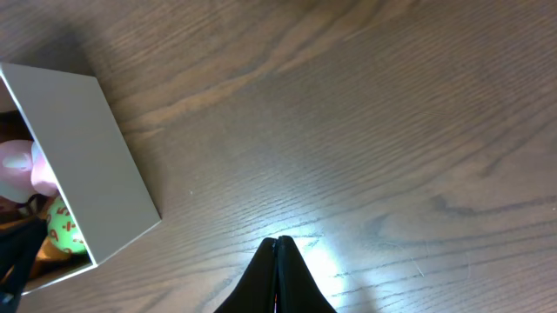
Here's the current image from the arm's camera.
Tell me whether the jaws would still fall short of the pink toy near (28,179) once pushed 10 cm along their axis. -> Yep
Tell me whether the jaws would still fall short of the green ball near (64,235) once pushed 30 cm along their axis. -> Nope
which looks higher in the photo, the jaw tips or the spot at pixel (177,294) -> The jaw tips
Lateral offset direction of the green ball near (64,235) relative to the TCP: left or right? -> Left
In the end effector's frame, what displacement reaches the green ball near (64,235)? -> Left: 20.3 cm, down: 11.0 cm, forward: 13.9 cm
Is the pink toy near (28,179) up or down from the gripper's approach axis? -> Down
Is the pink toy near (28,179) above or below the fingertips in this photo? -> Above
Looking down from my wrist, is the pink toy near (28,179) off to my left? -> Yep
